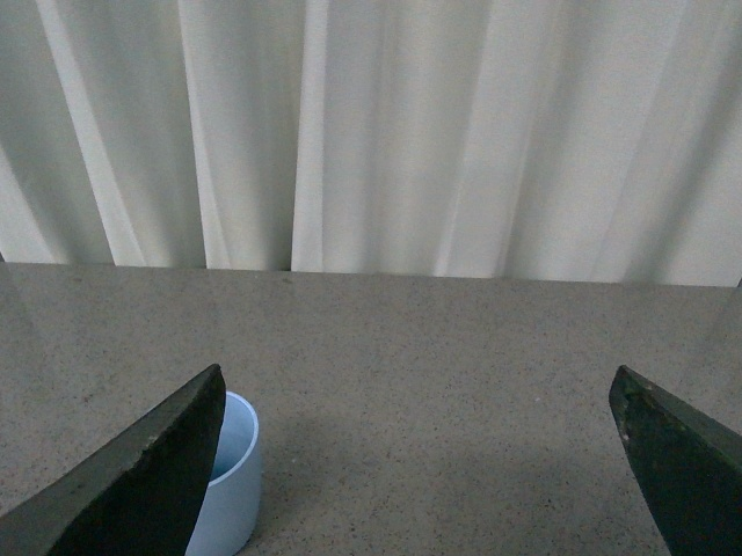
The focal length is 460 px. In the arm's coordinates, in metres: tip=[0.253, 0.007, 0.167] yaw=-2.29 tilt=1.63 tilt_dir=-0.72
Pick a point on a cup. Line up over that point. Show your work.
Cup: at (232, 475)
Where the gripper would land: below the picture
Error right in the picture ≈ -0.085 m
Error up in the picture ≈ 0.109 m
Picture right, in the arm's axes = (cos(yaw), sin(yaw)) = (cos(-2.29), sin(-2.29)) = (-0.659, -0.752)
Picture up, in the arm's axes = (-sin(yaw), cos(yaw)) = (0.752, -0.659)
Move = error right × picture right + error up × picture up = -0.085 × (-0.659, -0.752) + 0.109 × (0.752, -0.659) = (0.138, -0.008) m
Target = tip + move = (0.253, 0.007) + (0.138, -0.008) = (0.391, -0.001) m
Length of the move = √(0.138² + (-0.008)²) = 0.138 m
Lined up before the move (within 0.02 m)? 0.138 ≥ 0.02, so no
